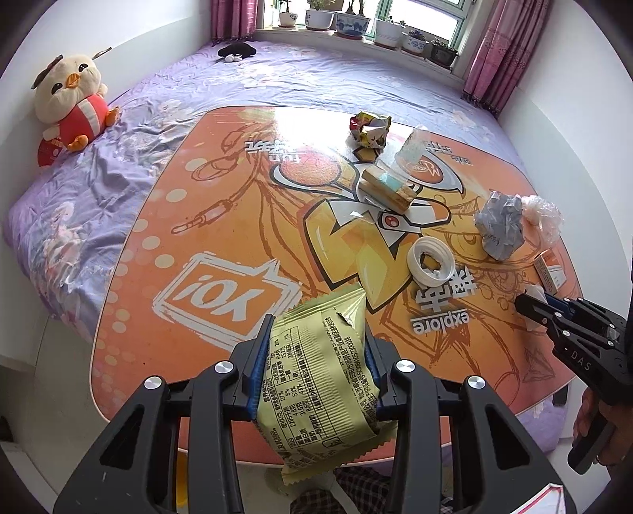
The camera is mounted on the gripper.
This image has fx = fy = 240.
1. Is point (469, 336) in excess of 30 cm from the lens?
No
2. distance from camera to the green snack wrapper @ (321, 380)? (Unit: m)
Approx. 0.075 m
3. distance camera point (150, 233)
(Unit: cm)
Approx. 16.3 cm
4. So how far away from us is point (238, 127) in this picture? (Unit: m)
Approx. 0.251 m
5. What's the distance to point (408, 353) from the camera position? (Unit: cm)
Approx. 14.2 cm
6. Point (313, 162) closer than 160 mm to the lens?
No
